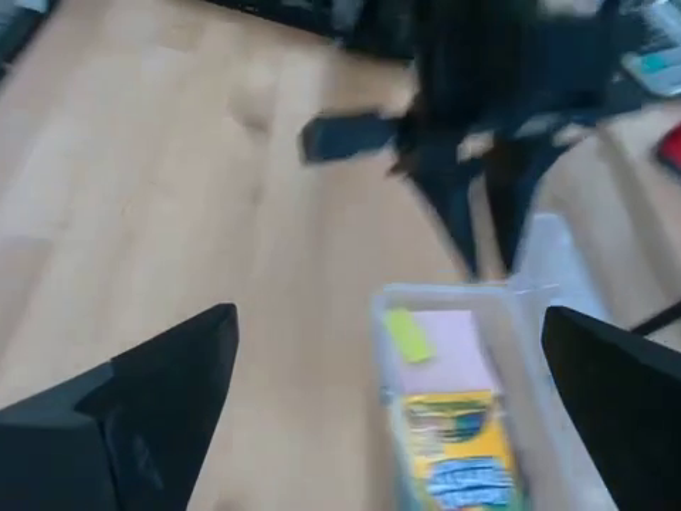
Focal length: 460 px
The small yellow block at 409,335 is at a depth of 37 centimetres.
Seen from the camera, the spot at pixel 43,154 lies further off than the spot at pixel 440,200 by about 13 centimetres.
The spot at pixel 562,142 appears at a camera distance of 25 centimetres.
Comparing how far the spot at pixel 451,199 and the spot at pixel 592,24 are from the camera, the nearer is the spot at pixel 592,24.
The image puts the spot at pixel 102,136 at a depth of 40 centimetres.
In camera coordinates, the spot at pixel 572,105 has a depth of 23 centimetres.
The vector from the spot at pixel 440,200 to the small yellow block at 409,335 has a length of 16 centimetres.
